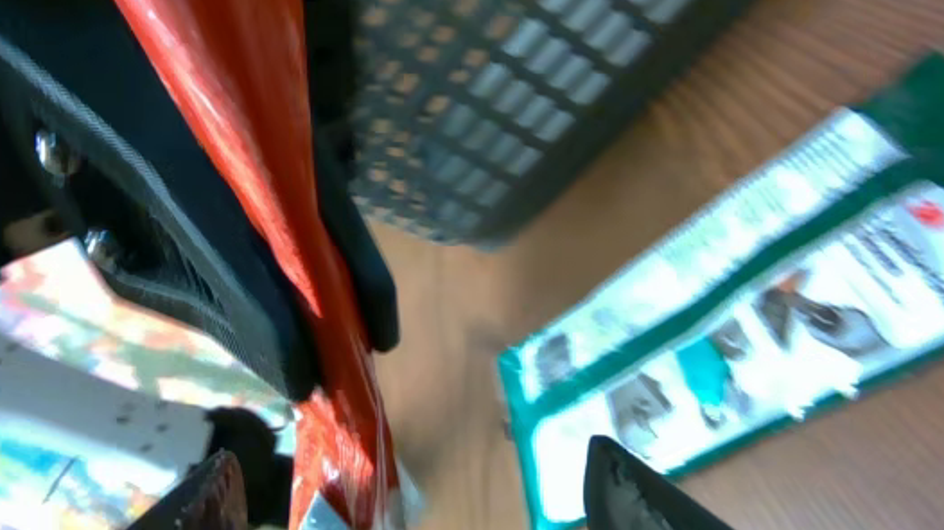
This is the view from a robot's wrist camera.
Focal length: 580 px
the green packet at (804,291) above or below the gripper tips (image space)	Above
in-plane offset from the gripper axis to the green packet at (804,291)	Right 187 millimeters; down 45 millimeters
